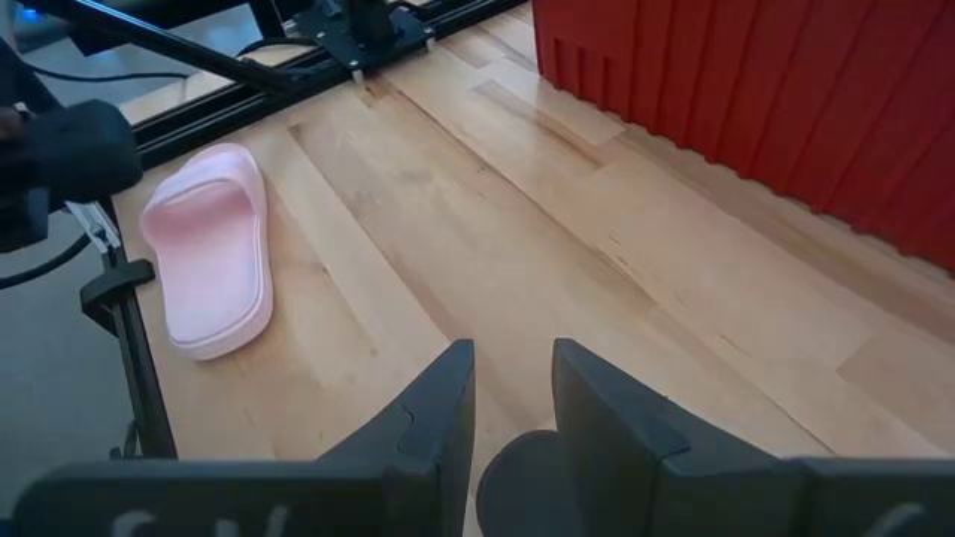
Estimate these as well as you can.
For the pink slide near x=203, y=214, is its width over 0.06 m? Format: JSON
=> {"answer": true}
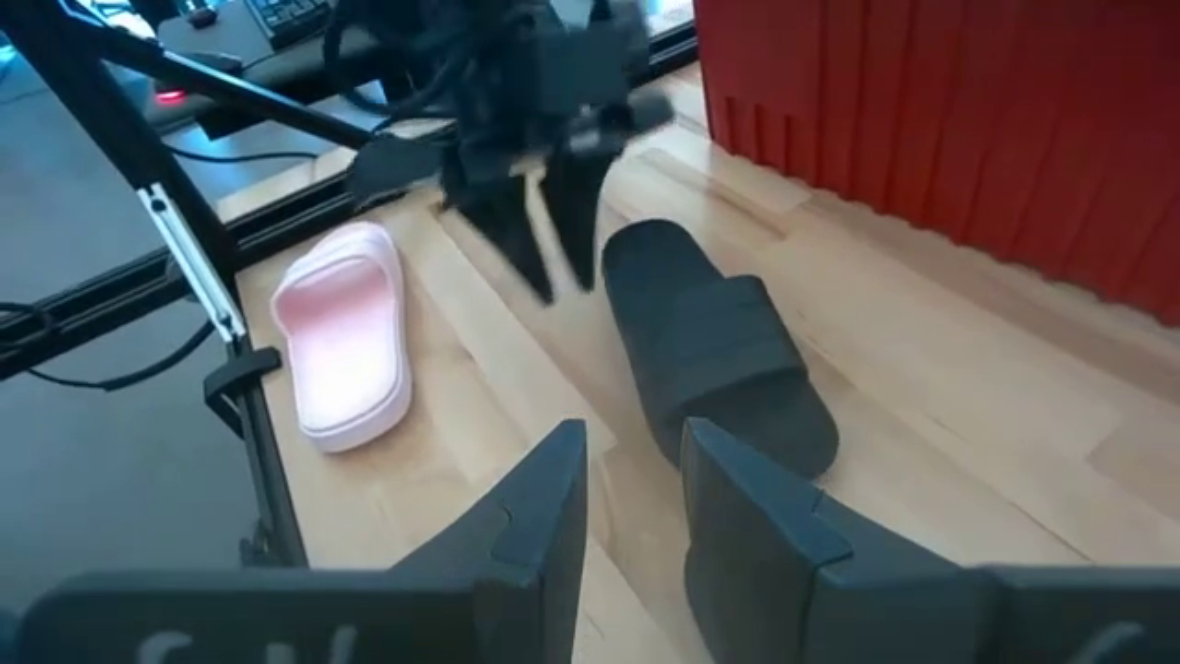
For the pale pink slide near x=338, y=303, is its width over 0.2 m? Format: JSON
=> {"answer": false}
